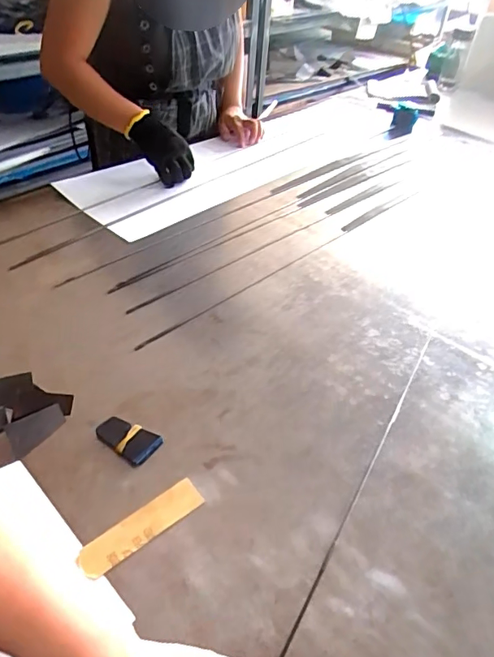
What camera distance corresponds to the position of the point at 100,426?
542 mm

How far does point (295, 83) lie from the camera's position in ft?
7.056

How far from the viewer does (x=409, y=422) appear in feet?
1.895

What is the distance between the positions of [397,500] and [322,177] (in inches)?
28.14

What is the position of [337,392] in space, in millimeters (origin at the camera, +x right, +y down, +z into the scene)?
(113, 80, 603)

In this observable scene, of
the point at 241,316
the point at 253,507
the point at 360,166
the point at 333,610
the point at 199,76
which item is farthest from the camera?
the point at 360,166

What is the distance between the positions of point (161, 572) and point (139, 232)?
60.1 cm

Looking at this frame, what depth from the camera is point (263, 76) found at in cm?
192.3

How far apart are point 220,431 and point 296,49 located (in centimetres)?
227.5

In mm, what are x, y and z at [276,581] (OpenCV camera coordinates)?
(27, 229, 435)

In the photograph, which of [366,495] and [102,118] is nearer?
[366,495]

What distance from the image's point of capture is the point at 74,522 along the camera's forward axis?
1.538 ft

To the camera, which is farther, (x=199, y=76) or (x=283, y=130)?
(x=283, y=130)

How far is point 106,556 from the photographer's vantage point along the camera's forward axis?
0.440 m

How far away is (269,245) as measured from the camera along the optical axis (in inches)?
32.56

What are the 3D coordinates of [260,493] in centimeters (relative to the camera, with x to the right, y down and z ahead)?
(1.4, 17.1, 49.7)

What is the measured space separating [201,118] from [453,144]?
2.137ft

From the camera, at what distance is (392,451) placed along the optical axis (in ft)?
1.783

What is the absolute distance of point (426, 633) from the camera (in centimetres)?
41.3

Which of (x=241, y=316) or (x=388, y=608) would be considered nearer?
(x=388, y=608)

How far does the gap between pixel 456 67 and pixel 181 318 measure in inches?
56.21

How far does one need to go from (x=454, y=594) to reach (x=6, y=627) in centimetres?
37.1

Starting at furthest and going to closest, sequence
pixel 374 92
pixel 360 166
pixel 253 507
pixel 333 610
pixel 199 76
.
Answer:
pixel 374 92
pixel 360 166
pixel 199 76
pixel 253 507
pixel 333 610
